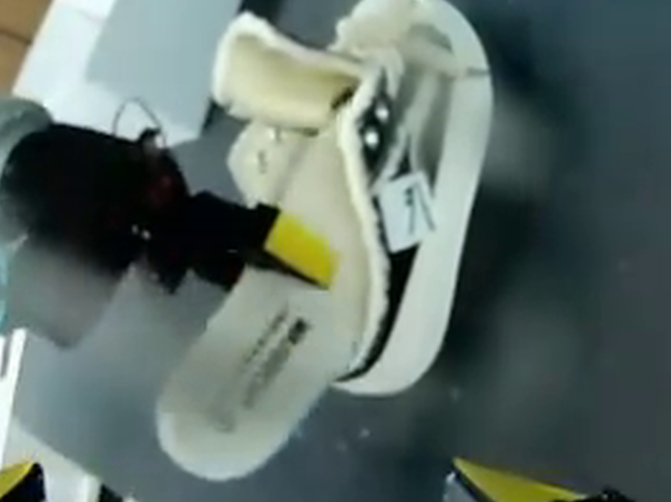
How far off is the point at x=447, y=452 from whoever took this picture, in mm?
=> It's about 265 mm away.
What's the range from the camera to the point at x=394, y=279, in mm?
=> Around 270 mm.
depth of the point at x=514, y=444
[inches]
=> I'd estimate 9.6 in.
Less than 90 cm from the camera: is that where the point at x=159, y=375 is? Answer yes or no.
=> Yes.
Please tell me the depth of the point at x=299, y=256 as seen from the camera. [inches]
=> It's roughly 10.3 in from the lens.
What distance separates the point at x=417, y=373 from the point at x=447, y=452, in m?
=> Close to 0.046 m.
